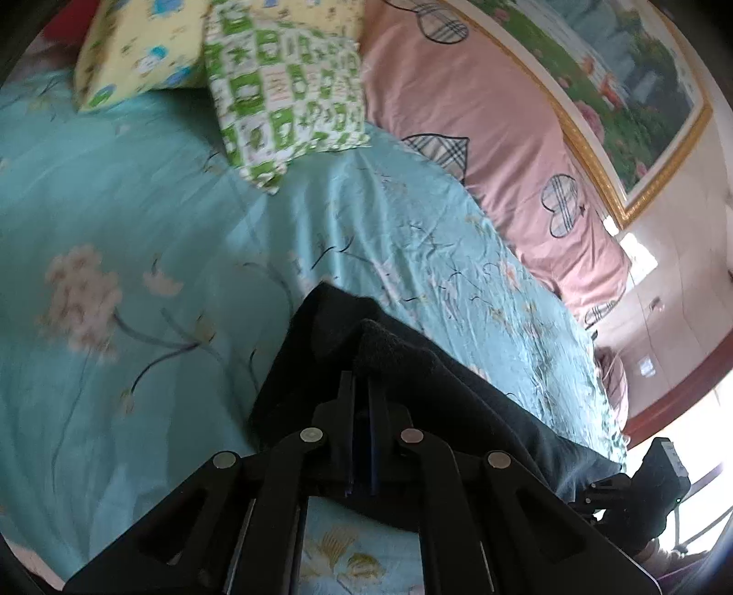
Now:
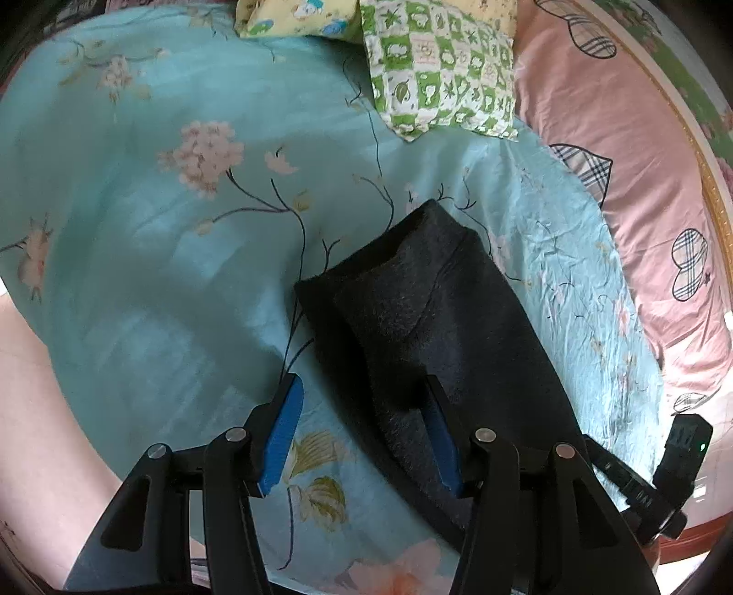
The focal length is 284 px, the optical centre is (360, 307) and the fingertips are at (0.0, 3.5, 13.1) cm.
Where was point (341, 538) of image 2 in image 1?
[388, 583]
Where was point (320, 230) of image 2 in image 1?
[233, 351]
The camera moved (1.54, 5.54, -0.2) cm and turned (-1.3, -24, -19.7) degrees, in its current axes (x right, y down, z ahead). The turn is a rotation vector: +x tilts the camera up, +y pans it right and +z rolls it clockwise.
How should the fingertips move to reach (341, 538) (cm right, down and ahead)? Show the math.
In image 1: (388, 583)
Lens distortion: too large to triangulate
Depth: about 11.5 cm
Right of the camera: about -1.1 cm
Down from the camera: about 12.5 cm
From the fingertips = (right, down, depth) - fingertips = (-1.1, 12.5, 11.5) - (0.0, 3.5, 13.1) = (-1.1, 9.0, -1.6) cm
Between the fingers? no
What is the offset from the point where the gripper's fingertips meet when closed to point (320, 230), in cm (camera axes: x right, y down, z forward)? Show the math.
In image 1: (233, 351)
Lens distortion: small
Corrected for the turn = (233, 351) rotated by (1.3, 24, 19.7) degrees = (352, 319)
Disparity in y = 319 - 230 = 89 px
Pixels from centre = 319 - 307 = 12 px
Depth = (focal length * move down - pixels from centre * move ahead) / disparity = (284 * 5.54 - 12 * (-0.2)) / 89 = (1573.36 - (-2.4)) / 89 = 1575.76 / 89 = 17.7 cm
Right of the camera: about -2.6 cm
Down from the camera: about -4.9 cm
From the fingertips = (right, down, depth) - fingertips = (-2.6, -4.9, 17.7) - (0.0, 3.5, 13.1) = (-2.6, -8.4, 4.6) cm
Between the fingers? no
